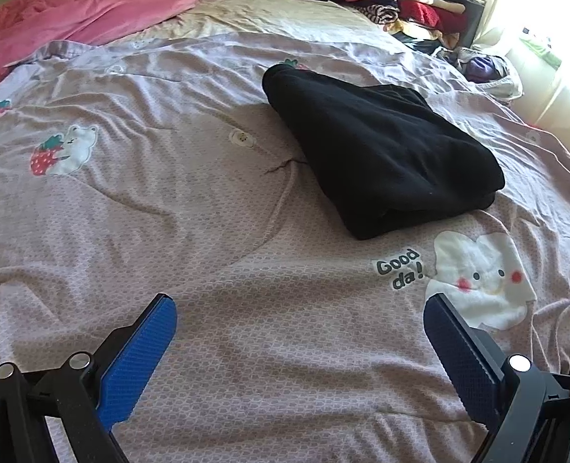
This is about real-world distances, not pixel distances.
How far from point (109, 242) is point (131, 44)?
1.793 ft

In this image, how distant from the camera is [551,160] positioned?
0.387m

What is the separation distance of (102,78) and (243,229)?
374 millimetres

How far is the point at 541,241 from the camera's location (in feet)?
0.841

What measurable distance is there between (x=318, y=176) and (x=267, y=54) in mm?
349

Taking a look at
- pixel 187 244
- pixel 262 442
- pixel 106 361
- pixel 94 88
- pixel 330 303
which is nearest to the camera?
pixel 106 361

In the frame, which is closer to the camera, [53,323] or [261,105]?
[53,323]

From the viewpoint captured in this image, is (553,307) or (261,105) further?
(261,105)

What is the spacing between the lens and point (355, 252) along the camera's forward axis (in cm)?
22.7

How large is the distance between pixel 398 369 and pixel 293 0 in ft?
5.268

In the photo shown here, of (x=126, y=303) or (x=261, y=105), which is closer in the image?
(x=126, y=303)

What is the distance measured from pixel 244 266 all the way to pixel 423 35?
6.081 ft

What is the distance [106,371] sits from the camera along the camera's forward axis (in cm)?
6.5

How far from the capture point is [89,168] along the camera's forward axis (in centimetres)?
26.1

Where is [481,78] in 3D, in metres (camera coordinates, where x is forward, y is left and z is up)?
(1.187, -1.007, 0.776)

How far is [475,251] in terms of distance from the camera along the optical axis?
0.798ft

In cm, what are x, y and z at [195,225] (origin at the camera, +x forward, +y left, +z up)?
(23.5, 7.1, 0.4)

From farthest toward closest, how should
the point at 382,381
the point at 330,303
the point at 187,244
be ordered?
the point at 187,244 > the point at 330,303 > the point at 382,381

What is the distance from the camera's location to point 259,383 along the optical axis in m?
0.165

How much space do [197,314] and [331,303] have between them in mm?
88

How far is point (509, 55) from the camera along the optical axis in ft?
4.084

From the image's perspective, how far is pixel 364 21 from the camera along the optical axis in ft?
3.235

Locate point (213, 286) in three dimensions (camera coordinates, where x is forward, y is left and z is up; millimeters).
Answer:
(179, 43, -33)
